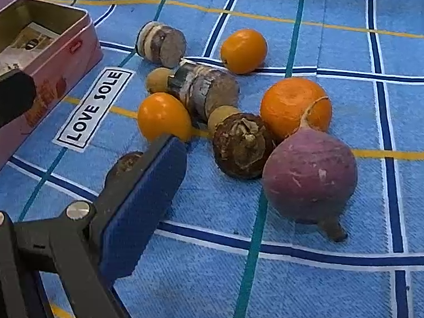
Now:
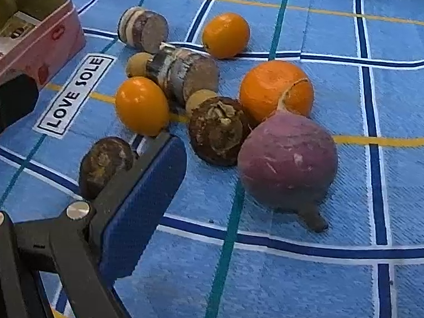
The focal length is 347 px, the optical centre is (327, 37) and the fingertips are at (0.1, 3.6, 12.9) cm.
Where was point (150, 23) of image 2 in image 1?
[169, 38]
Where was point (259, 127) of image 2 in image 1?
[283, 144]
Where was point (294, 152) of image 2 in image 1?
[318, 167]
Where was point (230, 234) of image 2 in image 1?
[254, 245]
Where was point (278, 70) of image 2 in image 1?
[298, 86]
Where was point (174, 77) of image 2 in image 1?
[196, 93]
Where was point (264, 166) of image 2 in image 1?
[289, 180]
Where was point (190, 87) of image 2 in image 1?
[212, 103]
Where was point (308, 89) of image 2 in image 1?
[327, 105]
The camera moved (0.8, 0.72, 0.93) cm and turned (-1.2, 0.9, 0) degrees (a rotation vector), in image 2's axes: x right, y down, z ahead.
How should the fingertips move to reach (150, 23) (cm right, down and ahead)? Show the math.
Match in image 1: (169, 38)
Lens distortion: too large to triangulate
Estimated depth ≈ 26.2 cm
Right of the camera ≈ -14.7 cm
Down from the camera ≈ -1.2 cm
Offset = (right, down, depth) - fingertips = (-14.7, -1.2, 26.2) - (0.1, 3.6, 12.9) = (-14.8, -4.8, 13.3) cm
Is that point where the fingertips would close? no
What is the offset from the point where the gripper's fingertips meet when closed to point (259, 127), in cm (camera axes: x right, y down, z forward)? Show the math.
Match in image 1: (283, 144)
Lens distortion: small
Without the rotation = (283, 144) rotated by (1.2, -0.9, 0) degrees = (278, 136)
Parallax in x = 278 - 259 = 19 px
Pixels from centre = 278 - 327 = -49 px
Depth = (focal length × move right - pixels from centre × move ahead) / parallax = (347 × 0.8 - (-49) × 0.93) / 19 = (277.6 - (-45.57)) / 19 = 323.17 / 19 = 17.0 cm
Right of the camera ≈ -3.4 cm
Down from the camera ≈ 4.6 cm
Offset = (right, down, depth) - fingertips = (-3.4, 4.6, 17.0) - (0.1, 3.6, 12.9) = (-3.5, 1.0, 4.1) cm
Is that point where the fingertips would close? no
